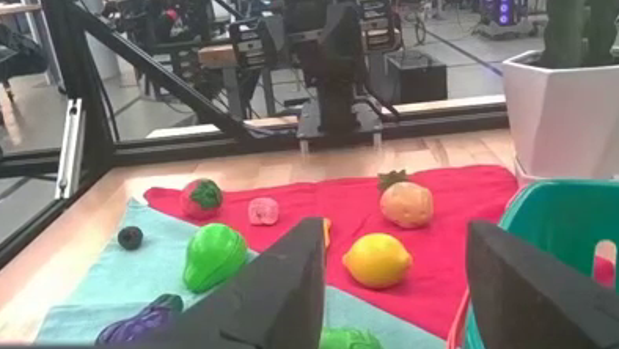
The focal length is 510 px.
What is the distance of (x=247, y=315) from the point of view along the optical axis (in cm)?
6.8

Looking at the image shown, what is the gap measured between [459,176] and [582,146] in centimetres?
15.3

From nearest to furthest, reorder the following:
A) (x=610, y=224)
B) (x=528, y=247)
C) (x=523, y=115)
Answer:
(x=528, y=247) < (x=610, y=224) < (x=523, y=115)

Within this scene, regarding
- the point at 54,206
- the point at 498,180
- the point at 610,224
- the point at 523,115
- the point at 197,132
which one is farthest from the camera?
the point at 197,132

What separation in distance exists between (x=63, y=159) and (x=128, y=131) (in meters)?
0.173

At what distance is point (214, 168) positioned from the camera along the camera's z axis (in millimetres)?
746

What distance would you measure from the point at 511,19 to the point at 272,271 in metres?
4.834

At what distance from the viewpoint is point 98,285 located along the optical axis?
18.69 inches

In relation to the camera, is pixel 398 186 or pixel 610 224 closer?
pixel 610 224

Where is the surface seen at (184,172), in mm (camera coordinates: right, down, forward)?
(-176, -3, 749)

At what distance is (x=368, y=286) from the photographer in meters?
0.409

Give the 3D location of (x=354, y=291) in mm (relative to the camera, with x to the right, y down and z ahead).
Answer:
(36, 93, 405)

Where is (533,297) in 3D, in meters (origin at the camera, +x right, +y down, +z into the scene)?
(0.034, 0.019, 0.076)

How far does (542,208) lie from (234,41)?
1.310ft

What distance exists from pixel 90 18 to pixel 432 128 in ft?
1.682

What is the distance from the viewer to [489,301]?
0.094 meters

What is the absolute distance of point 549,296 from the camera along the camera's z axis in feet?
0.234

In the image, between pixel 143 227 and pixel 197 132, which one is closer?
pixel 143 227

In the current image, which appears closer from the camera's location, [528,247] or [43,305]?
[528,247]

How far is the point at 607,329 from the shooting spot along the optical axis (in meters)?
0.061

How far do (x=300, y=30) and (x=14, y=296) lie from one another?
38.5cm

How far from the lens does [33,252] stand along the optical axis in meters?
0.568

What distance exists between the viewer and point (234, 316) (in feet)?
0.221
